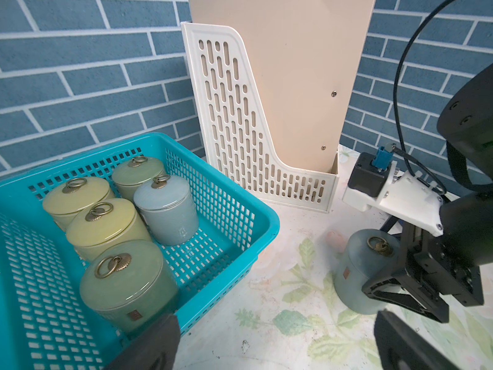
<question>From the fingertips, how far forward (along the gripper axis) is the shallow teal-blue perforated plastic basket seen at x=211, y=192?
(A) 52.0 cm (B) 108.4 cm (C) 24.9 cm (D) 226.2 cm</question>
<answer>C</answer>
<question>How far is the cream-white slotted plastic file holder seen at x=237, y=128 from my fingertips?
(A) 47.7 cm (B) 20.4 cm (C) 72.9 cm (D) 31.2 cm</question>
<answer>D</answer>
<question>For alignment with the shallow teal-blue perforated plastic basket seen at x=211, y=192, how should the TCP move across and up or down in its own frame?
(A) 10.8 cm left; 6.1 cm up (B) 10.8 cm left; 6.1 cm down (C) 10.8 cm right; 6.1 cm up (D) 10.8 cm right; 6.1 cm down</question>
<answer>B</answer>
